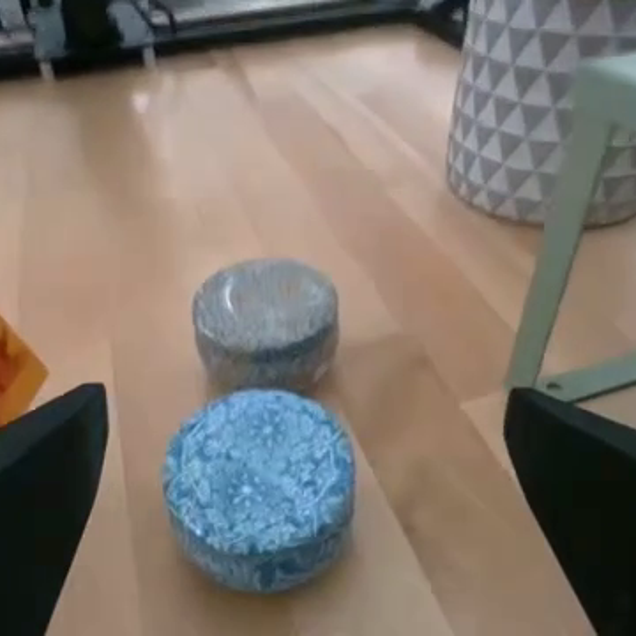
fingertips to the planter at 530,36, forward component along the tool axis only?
21.8 cm
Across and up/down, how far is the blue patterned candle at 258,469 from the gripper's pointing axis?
1.1 cm to the left, 5.7 cm down
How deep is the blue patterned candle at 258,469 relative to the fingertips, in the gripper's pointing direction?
6.1 cm
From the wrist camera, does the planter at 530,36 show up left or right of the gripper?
right
